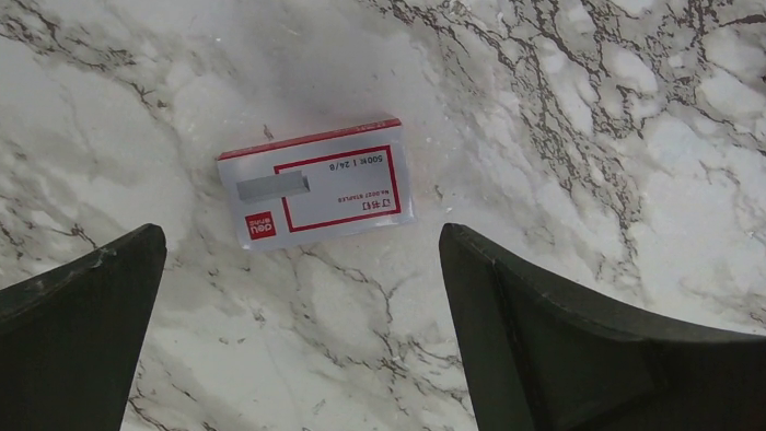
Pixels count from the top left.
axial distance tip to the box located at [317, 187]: 2.7 cm
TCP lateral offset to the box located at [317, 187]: Right 0.4 cm
